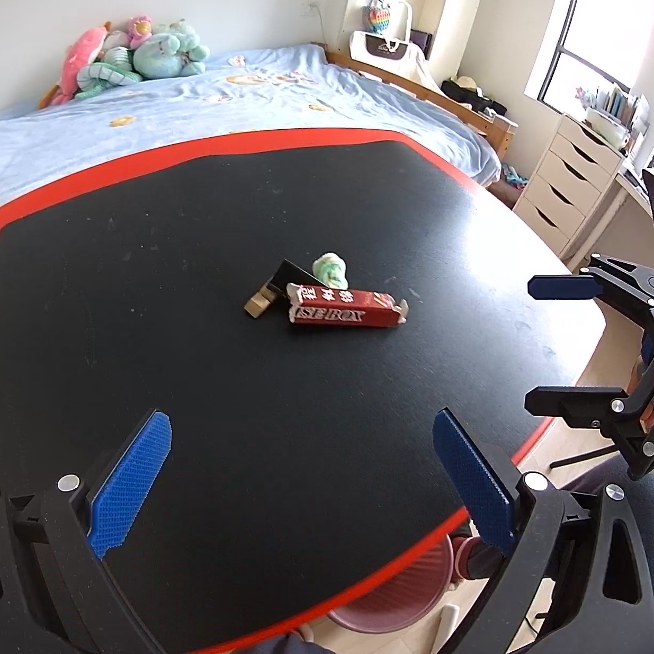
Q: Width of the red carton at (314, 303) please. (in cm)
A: Approx. 2.5 cm
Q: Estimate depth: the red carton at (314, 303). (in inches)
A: Approx. 8.7 in
